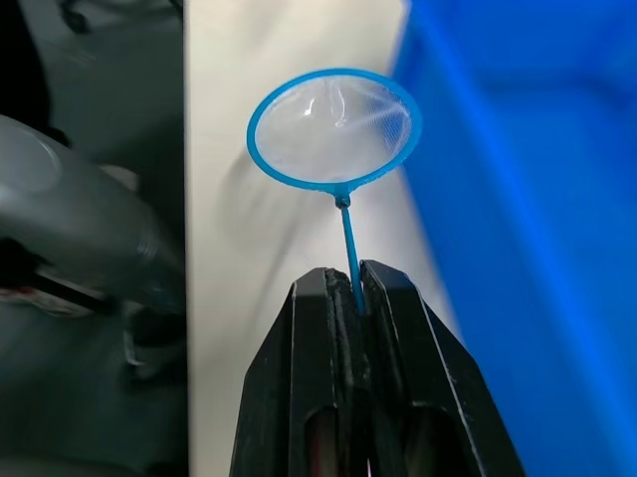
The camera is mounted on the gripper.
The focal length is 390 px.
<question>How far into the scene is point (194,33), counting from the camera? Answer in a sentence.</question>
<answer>The depth of point (194,33) is 0.282 metres.</answer>
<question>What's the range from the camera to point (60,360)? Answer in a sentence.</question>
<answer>Measured from the camera, point (60,360) is 0.858 metres away.</answer>
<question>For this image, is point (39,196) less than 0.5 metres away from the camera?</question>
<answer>Yes</answer>
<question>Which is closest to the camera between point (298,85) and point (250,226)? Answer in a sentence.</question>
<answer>Weighing point (298,85) against point (250,226) for camera distance, the nearer is point (298,85).</answer>
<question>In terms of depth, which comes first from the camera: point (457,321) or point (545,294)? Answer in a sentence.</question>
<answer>Of point (545,294) and point (457,321), the one nearer the lens is point (545,294).</answer>
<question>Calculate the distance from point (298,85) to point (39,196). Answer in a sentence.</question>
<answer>The straight-line distance between point (298,85) and point (39,196) is 0.266 metres.</answer>
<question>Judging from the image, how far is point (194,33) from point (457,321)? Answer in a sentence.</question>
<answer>Between point (194,33) and point (457,321), the distance is 0.265 metres.</answer>
